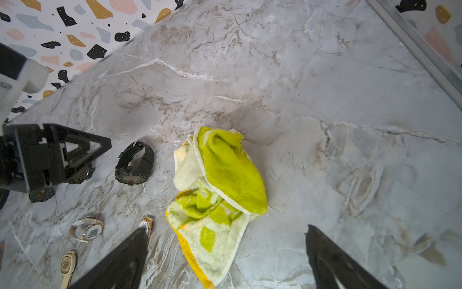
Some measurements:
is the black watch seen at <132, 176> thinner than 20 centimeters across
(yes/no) yes
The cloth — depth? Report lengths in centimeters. 24.3 centimeters
